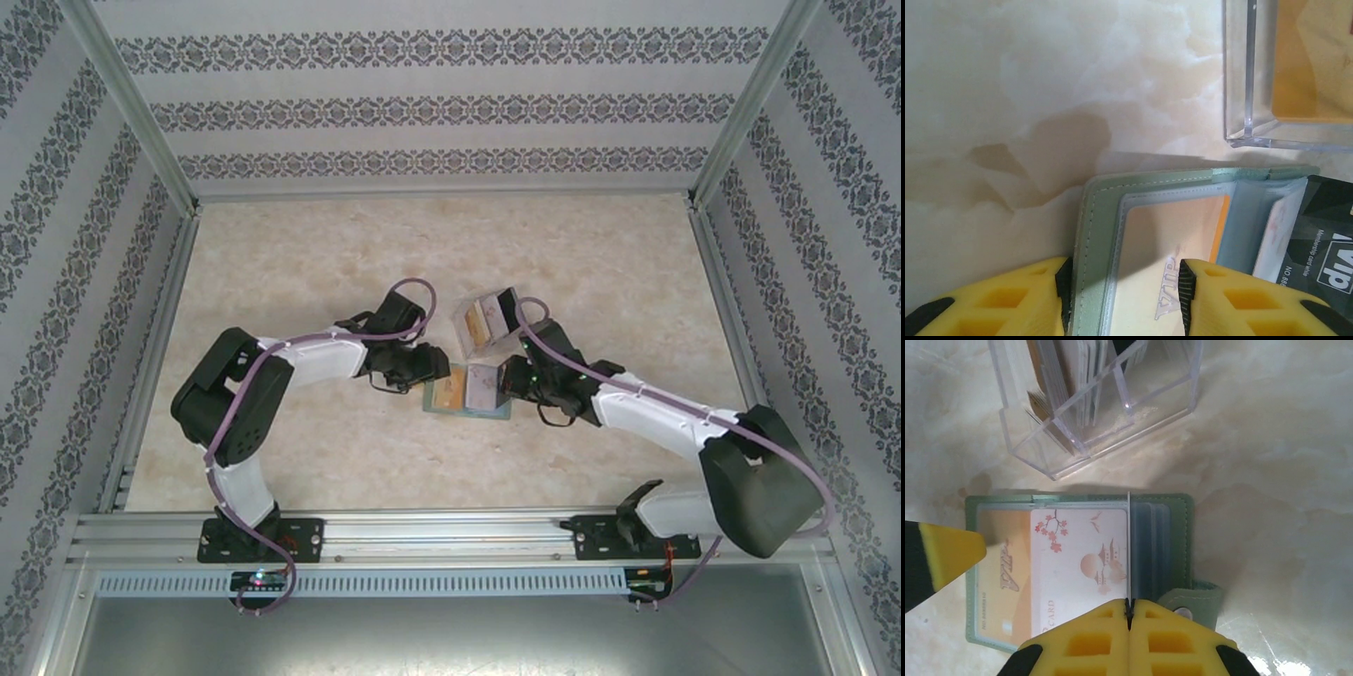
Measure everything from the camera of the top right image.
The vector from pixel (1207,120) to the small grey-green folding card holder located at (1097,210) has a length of 5.9 cm.
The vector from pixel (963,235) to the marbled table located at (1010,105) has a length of 3.7 cm.
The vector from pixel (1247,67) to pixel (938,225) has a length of 12.1 cm.
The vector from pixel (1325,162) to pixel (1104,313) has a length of 16.9 cm.
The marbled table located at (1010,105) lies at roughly 7.0 cm from the camera.
